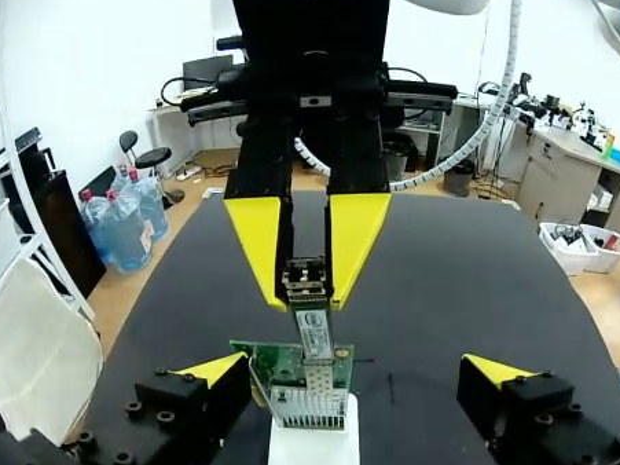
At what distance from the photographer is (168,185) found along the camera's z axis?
2506 millimetres

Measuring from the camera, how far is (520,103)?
1.44 meters

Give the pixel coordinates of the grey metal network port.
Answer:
(308, 401)

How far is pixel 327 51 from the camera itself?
0.413 ft

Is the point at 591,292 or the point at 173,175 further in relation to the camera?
the point at 173,175

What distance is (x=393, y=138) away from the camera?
8.112 feet

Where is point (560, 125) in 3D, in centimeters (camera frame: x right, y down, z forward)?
(226.2, -107.4, 180.5)

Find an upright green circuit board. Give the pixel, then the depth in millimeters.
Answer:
(260, 359), 148 millimeters

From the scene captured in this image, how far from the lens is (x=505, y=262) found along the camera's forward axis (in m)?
0.39

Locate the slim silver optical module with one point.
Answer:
(310, 326)

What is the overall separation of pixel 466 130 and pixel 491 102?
0.41 metres

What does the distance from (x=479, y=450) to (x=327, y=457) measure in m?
0.14

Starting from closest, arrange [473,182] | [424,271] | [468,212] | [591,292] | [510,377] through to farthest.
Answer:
[510,377]
[424,271]
[468,212]
[591,292]
[473,182]

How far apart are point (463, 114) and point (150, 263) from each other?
2.80 m

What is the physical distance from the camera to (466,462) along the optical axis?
0.17 m

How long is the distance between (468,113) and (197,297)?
8.876 ft

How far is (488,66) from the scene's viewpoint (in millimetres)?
2082

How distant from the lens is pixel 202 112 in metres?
0.14

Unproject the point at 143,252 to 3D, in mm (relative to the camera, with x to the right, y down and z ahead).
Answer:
(-1037, 103, 1578)

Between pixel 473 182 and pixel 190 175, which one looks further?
pixel 190 175
